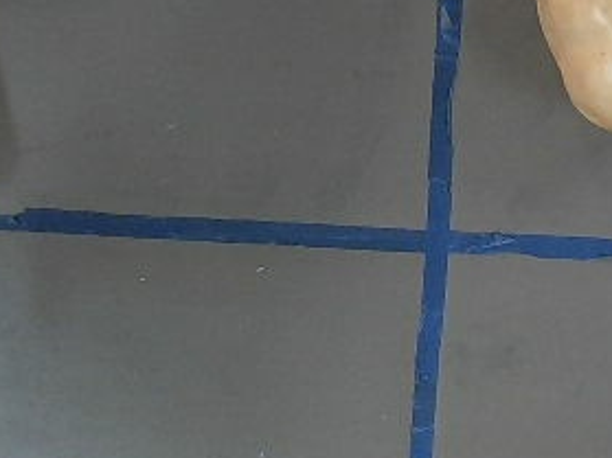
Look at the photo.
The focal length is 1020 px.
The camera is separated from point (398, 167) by 42.8 cm.
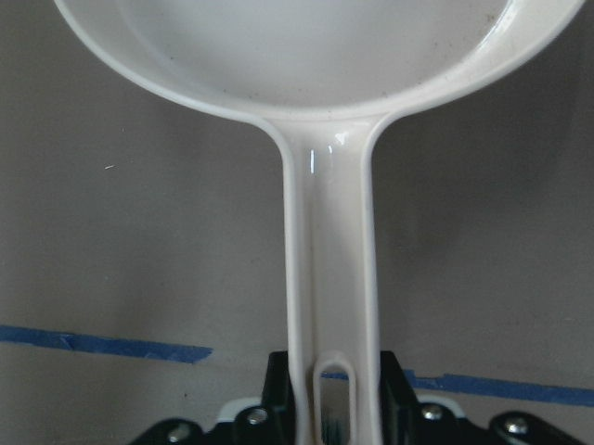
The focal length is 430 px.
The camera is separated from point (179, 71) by 19.6 cm.
